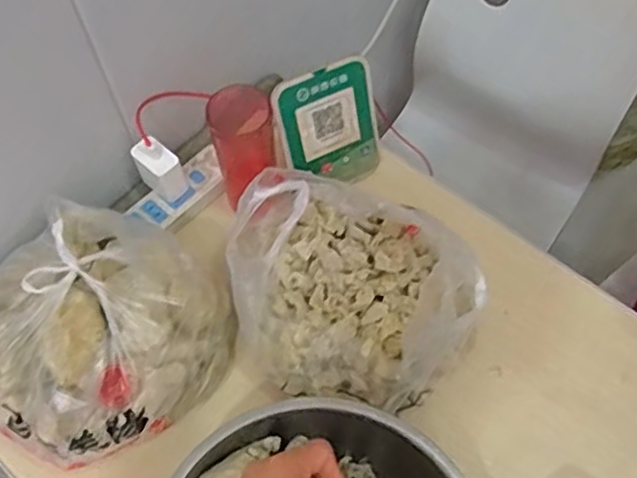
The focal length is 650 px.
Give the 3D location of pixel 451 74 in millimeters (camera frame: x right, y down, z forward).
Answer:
(225, -277, 1105)

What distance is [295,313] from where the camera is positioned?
0.661m

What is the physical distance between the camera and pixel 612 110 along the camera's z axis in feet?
3.150

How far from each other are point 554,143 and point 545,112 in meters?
0.056

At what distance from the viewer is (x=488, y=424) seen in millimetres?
670

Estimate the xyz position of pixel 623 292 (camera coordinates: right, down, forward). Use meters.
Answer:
(0.495, 0.087, 1.074)

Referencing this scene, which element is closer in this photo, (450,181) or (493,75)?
(493,75)

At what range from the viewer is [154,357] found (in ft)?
1.873

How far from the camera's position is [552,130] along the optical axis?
3.430 feet

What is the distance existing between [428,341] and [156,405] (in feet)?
0.830

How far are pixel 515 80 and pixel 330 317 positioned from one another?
0.591m

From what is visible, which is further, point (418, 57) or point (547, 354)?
point (418, 57)

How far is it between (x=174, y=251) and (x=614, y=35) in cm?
68.2

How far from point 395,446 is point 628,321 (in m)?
0.294

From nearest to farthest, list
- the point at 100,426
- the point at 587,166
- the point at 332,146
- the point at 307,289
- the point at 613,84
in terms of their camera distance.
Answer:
the point at 100,426, the point at 307,289, the point at 332,146, the point at 613,84, the point at 587,166

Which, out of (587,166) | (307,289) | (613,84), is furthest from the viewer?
(587,166)

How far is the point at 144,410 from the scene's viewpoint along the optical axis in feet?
1.888

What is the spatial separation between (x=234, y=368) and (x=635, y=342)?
0.423 m

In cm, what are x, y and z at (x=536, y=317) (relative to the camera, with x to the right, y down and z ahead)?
(23.3, 8.3, 70.4)

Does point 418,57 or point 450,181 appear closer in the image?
point 418,57

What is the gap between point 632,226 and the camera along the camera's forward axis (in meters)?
1.650

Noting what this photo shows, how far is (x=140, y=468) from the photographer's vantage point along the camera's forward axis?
65.1 centimetres

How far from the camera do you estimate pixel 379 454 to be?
2.036ft
